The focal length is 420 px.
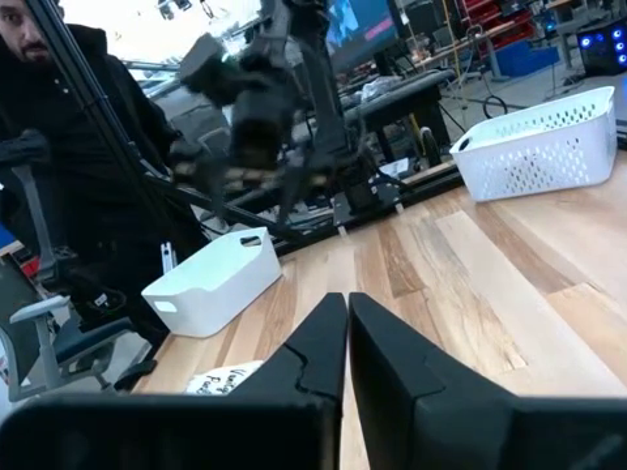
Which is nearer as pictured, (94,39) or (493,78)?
(94,39)

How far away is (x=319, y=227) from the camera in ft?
2.549

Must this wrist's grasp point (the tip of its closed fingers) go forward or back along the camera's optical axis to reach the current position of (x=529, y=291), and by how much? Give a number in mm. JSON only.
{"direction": "forward", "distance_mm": 287}

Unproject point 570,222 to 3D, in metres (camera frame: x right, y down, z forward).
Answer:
(0.287, -0.014, 0.476)

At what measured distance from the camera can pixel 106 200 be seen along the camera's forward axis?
0.848m

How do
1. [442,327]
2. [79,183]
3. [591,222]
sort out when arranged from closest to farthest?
[442,327], [591,222], [79,183]

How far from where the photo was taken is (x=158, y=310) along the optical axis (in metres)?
0.637

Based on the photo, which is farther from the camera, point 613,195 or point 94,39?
point 94,39

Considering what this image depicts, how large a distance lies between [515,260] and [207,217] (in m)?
0.565

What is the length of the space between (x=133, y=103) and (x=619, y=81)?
4388mm

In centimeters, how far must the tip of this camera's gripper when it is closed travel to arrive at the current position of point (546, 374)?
26.3

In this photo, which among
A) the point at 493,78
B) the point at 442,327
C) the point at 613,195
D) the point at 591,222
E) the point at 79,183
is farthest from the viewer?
the point at 493,78

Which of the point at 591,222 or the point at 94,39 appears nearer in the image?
the point at 591,222

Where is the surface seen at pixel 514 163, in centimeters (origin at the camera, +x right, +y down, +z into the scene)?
(26.6, -9.4, 56.5)

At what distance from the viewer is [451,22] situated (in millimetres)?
4685

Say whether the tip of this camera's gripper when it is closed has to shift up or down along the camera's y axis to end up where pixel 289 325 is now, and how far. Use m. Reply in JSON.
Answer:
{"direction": "down", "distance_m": 0.095}

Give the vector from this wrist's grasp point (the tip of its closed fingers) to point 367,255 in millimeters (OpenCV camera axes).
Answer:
(71, 11, 524)

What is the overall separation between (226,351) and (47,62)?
633 mm

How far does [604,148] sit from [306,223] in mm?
488

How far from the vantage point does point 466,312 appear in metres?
0.406

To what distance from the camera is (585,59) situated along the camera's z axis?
4.085 metres

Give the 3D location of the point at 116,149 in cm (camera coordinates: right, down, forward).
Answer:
(-34.3, -14.9, 73.3)

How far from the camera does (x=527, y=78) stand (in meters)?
4.588

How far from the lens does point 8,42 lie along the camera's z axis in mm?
723

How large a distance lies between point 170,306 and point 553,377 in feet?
1.566

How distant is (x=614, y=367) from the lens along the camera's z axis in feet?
0.937

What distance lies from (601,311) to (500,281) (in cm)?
10.2
